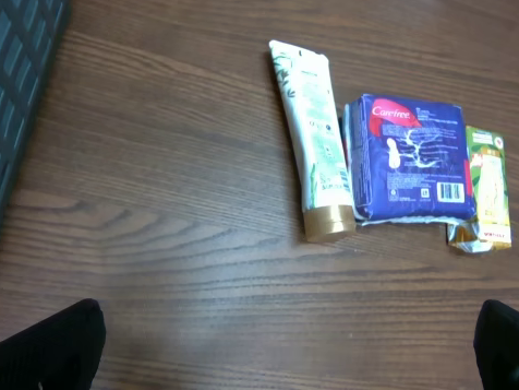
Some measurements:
**Question:** How far is the tube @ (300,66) from the tool's pointing line, up or down, in the wrist camera image? Don't use digits.
**Answer:** up by three centimetres

**Question:** Estimate the left/right move needed to align the gripper with the green packet @ (480,235). Don't use digits.
**Answer:** right by twenty centimetres

**Question:** Say whether the crinkled blue packet @ (405,132) is less than 20 centimetres from the pincer tips.
**Answer:** no

